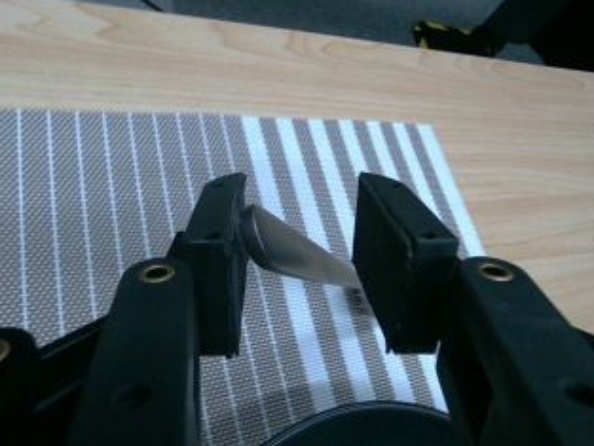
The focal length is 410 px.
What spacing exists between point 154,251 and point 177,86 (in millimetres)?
103

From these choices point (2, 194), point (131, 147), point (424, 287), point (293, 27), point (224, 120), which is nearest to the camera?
point (424, 287)

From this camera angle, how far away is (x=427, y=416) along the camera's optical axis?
184 millimetres

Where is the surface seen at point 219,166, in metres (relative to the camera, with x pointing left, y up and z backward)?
(0.043, 0.031, -0.225)

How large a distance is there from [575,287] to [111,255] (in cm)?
31.0

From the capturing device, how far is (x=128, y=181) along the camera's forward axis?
0.657 ft

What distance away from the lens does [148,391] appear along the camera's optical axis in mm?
52

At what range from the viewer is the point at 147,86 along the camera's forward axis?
0.23 m

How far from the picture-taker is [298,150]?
0.825 feet

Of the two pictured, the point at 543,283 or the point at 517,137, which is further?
the point at 517,137

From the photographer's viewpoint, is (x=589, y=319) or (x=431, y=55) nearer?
(x=589, y=319)

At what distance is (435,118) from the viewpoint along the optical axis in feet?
1.05

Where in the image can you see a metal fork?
(293, 253)

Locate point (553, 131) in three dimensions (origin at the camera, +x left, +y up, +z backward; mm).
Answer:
(-230, 82, -381)

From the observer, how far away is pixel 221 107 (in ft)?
0.80

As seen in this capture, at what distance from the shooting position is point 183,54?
0.813 ft

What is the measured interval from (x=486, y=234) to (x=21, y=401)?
0.944 ft

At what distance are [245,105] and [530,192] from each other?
0.762ft
